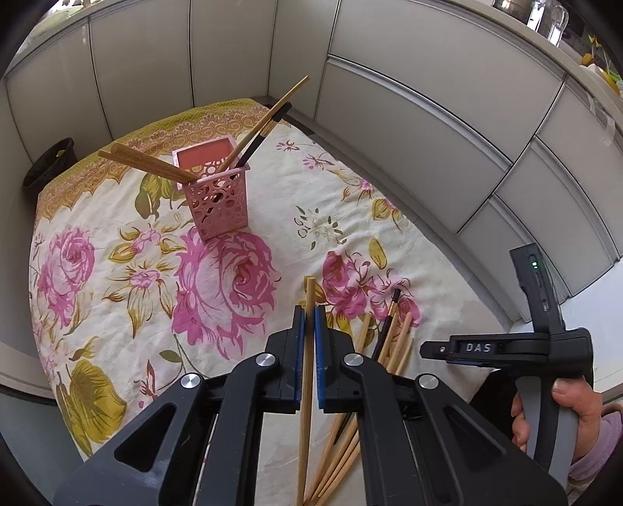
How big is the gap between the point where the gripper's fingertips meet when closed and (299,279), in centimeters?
15.4

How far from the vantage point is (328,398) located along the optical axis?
0.06 meters

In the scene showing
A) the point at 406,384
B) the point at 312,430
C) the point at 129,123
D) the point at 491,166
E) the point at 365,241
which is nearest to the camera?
the point at 406,384

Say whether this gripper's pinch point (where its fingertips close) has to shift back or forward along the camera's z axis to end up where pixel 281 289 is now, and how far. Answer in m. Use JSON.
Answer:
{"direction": "forward", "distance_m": 0.143}

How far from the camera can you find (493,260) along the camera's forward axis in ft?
1.99

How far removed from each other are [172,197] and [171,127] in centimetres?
23.4

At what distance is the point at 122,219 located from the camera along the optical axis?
28.3cm

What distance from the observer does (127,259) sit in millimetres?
254

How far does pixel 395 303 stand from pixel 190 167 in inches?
11.82

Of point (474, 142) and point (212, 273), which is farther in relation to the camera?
point (474, 142)

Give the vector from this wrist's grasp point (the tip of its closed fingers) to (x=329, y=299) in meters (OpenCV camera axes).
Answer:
(0.021, 0.017, 0.145)

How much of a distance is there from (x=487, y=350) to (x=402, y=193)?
79.8 cm

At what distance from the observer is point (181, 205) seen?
1.036 feet

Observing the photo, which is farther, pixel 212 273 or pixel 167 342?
pixel 212 273

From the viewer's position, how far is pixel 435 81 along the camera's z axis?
0.47 meters

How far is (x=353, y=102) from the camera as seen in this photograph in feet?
2.41

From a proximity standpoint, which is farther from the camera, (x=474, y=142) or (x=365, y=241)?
(x=474, y=142)

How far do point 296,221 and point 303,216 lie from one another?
1.5 centimetres

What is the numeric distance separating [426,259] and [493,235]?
0.46 m

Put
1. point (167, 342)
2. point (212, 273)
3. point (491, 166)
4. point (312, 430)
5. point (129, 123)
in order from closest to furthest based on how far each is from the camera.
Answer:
point (312, 430)
point (167, 342)
point (212, 273)
point (491, 166)
point (129, 123)

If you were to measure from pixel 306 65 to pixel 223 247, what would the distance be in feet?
3.02

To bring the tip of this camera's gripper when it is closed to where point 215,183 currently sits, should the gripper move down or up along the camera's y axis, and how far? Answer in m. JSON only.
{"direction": "up", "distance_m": 0.109}

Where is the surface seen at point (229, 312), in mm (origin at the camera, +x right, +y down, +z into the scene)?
(-90, 64, 249)

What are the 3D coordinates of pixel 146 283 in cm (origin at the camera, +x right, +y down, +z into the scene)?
(-20.4, 3.7, 24.6)

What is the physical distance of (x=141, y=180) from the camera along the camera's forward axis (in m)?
0.33

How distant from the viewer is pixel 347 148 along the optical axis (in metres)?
0.92

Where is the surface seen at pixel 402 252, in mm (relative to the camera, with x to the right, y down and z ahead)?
(130, -4, 326)
